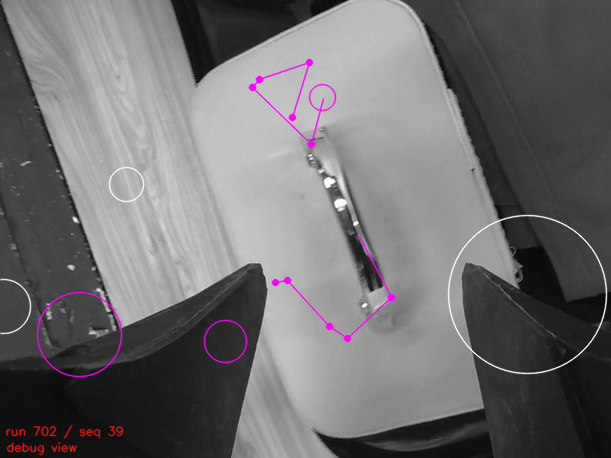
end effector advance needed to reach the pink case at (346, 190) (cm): 3
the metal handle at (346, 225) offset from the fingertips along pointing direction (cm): 2
